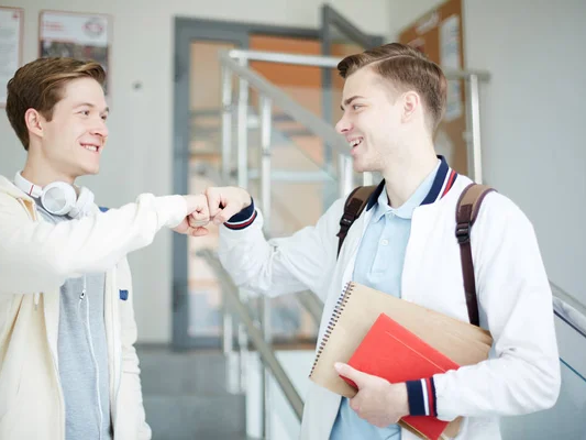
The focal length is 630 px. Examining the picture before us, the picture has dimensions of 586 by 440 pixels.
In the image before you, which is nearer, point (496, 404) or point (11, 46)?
point (496, 404)

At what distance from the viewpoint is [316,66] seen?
324 cm

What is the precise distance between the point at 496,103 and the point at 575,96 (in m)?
0.54

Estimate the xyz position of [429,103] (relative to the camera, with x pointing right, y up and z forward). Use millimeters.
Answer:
(300, 255, 1389)

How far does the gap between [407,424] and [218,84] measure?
9.80ft

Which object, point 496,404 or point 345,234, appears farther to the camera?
point 345,234

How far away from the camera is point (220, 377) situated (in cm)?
270

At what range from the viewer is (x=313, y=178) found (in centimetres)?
205

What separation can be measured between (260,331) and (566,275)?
127 cm

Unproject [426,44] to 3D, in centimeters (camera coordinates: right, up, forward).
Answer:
(78, 102, 369)

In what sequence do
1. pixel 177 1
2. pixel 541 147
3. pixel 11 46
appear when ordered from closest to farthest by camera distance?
pixel 11 46 → pixel 541 147 → pixel 177 1

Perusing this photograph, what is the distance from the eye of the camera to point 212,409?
89.7 inches

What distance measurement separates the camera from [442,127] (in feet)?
10.7

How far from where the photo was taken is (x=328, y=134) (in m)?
1.71

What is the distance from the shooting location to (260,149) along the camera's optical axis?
2.36 m

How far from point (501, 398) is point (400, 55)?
29.7 inches

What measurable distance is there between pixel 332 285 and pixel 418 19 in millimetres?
2869

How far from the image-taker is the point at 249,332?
89.2 inches

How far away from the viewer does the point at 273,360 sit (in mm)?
2072

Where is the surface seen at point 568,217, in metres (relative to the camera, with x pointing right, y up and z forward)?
(1.15, 0.01, 2.64)

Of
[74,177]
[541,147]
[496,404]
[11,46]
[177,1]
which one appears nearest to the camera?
[496,404]

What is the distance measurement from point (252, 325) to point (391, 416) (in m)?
1.22
